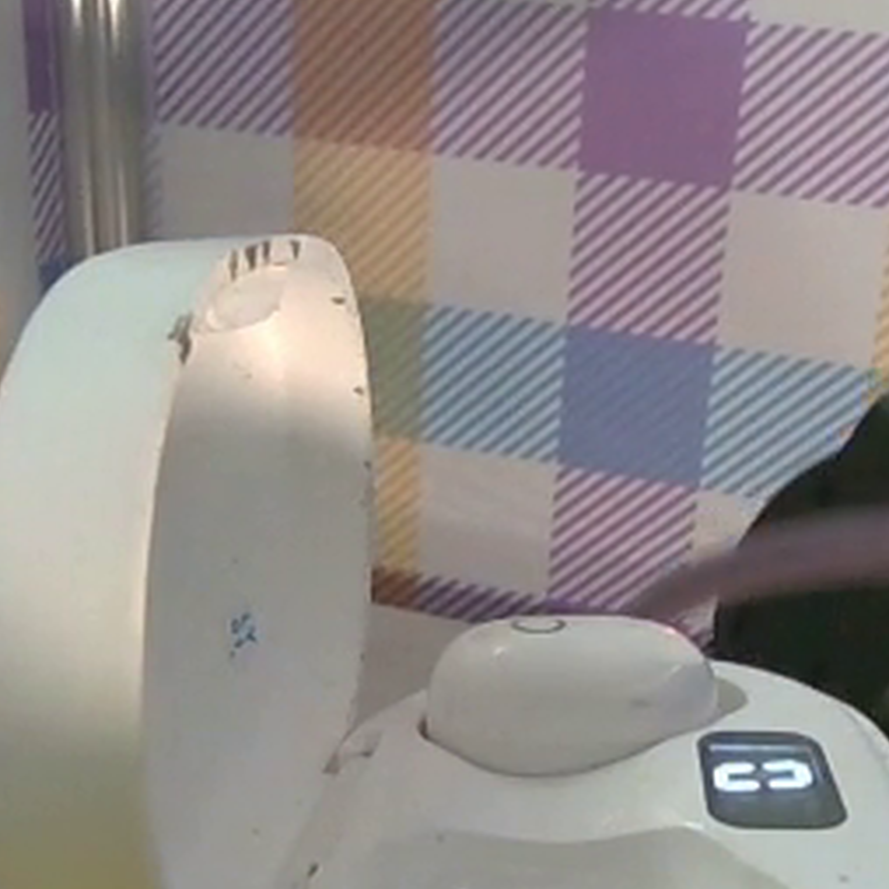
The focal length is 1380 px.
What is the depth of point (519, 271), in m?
0.800
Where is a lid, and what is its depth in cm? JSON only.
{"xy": [229, 428], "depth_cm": 7.7}
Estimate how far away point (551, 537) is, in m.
0.850
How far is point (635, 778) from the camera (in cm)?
8.3
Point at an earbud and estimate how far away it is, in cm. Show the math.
Position in the image: (533, 698)
Edges: (428, 696), (715, 696)
Size in pixels = 715 - 428 = 287 px
Real size: about 1.9 cm
Depth = focal length * real size / size in pixels = 1380 * 1.9 / 287 = 9.1 cm
